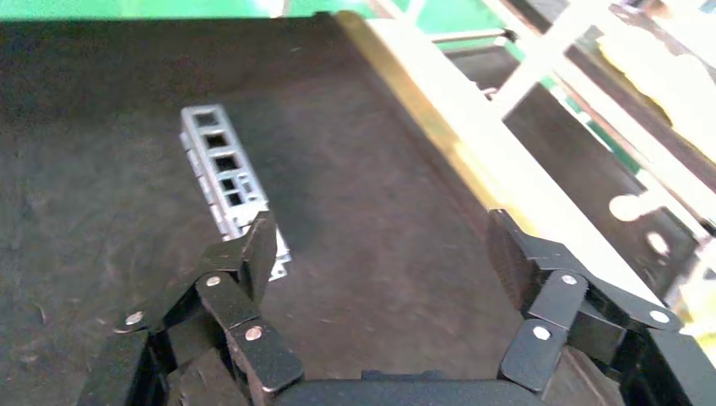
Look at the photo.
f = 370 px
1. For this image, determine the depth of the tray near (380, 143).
32.6 centimeters
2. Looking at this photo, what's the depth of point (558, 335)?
8.4 centimeters
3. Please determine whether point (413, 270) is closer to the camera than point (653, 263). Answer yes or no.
yes
